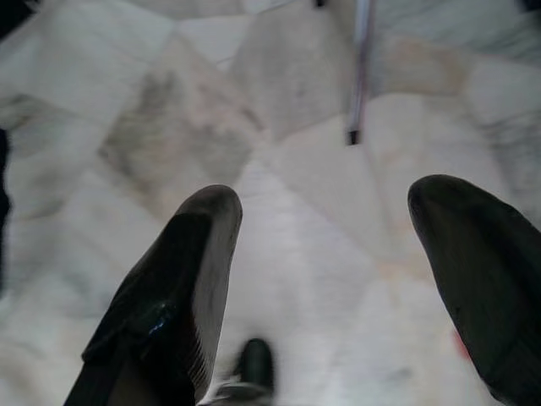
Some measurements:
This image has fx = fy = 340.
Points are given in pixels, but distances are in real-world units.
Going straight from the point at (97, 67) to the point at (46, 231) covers 41.6 centimetres.
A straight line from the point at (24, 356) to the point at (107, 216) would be 33.1 centimetres long.
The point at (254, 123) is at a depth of 78.0 centimetres.
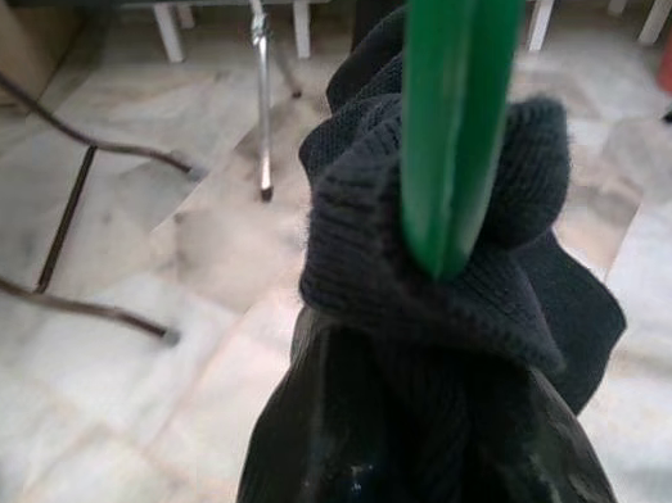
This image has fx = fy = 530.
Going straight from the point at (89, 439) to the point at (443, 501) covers 93.5 centimetres.
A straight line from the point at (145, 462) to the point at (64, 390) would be 20.6 centimetres long.
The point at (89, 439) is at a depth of 85.1 centimetres.
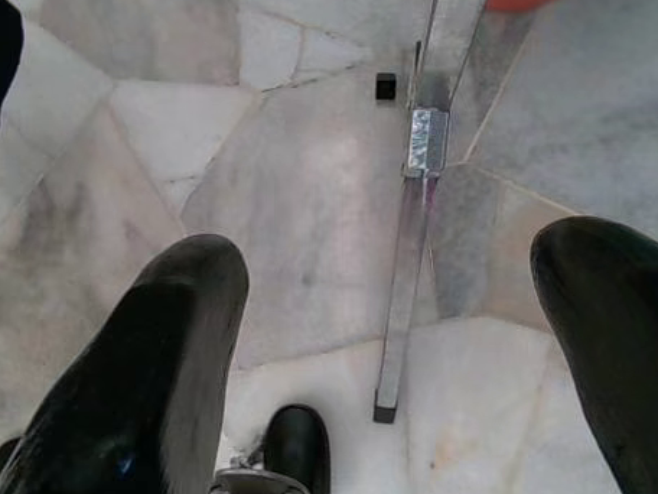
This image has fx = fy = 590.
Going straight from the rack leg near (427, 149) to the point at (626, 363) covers 27.2 centimetres.
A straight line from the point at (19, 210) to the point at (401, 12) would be 52.4 centimetres long.
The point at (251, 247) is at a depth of 67.2 centimetres.
